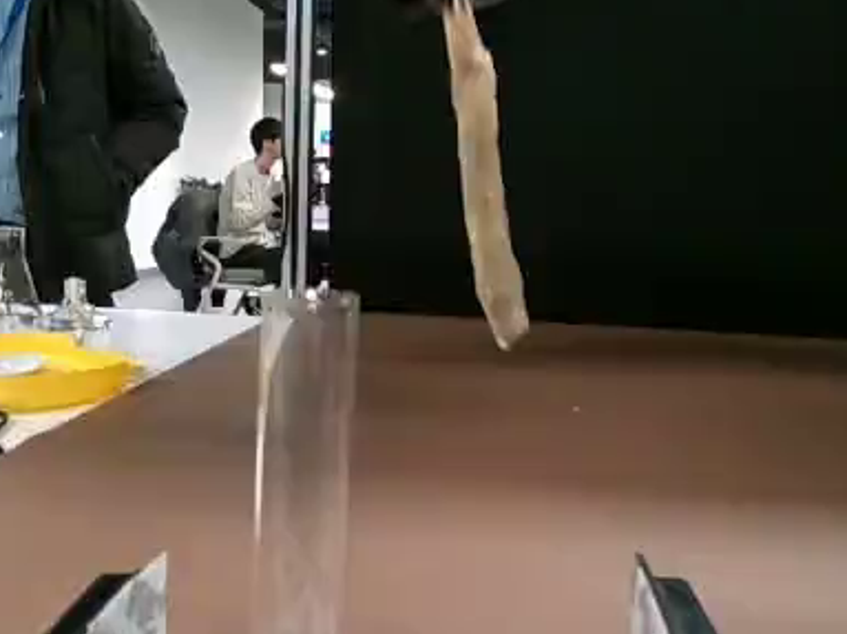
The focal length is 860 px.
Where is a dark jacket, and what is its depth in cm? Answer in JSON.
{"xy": [102, 104], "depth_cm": 135.8}
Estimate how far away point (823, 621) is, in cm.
41.3
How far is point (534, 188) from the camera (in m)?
1.324
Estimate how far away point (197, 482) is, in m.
0.570
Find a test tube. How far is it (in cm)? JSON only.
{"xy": [310, 330], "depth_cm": 17.3}
